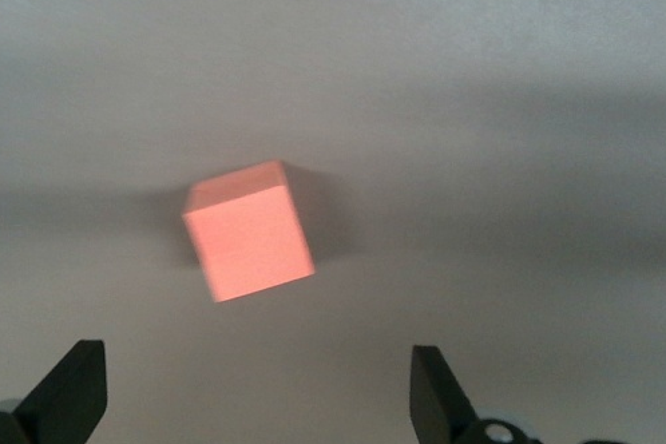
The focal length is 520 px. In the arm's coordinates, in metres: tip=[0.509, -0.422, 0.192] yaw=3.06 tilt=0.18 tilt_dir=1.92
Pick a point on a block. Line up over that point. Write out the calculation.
Block: pixel (249, 233)
Spot straight below the gripper: (255, 228)
Gap right in the image ≈ -0.004 m
Gap up in the image ≈ -0.003 m
Image right, in the arm's axes = (cos(yaw), sin(yaw)) = (cos(3.06), sin(3.06)) = (-0.997, 0.082)
Image up, in the arm's axes = (-sin(yaw), cos(yaw)) = (-0.082, -0.997)
Move = gap right × image right + gap up × image up = -0.004 × (-0.997, 0.082) + (-0.003) × (-0.082, -0.997) = (0.004, 0.003) m
New position = tip + move = (0.509, -0.422) + (0.004, 0.003) = (0.513, -0.419) m
Length of the move = √(0.004² + 0.003²) = 0.005 m
Lined up before moving (within 0.02 m)? 0.005 < 0.02, so yes
